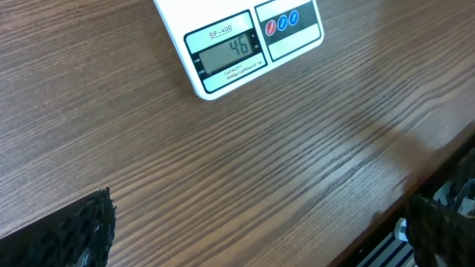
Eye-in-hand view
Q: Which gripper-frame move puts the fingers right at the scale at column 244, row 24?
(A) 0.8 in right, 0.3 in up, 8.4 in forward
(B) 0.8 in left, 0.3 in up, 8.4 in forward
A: (B)
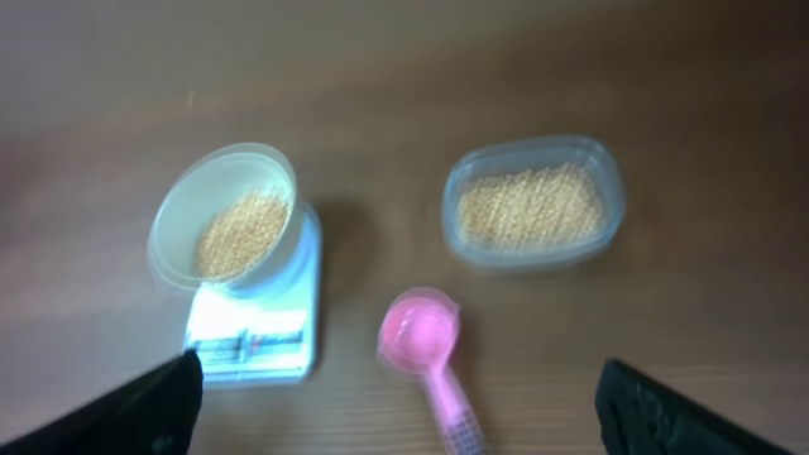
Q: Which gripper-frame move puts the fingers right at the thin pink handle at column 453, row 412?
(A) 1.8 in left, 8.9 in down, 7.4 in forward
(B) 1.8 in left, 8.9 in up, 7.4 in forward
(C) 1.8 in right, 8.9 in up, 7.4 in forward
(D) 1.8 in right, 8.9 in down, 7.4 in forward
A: (D)
